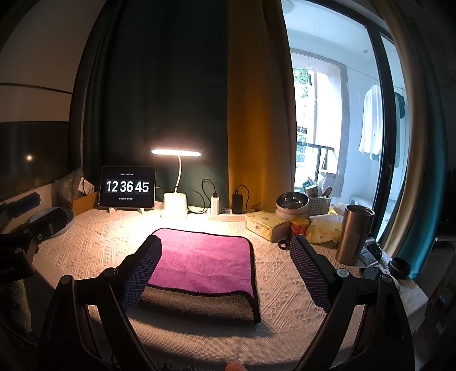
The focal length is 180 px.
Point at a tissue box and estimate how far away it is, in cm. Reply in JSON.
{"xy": [271, 227], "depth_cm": 50.3}
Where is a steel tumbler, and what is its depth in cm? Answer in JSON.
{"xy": [358, 217], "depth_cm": 33.2}
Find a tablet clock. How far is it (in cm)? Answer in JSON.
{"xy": [125, 187], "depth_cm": 64.8}
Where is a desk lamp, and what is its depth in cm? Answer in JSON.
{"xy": [174, 202], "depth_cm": 66.2}
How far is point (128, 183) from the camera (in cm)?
65.6
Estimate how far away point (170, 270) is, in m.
0.352
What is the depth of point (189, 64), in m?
0.570
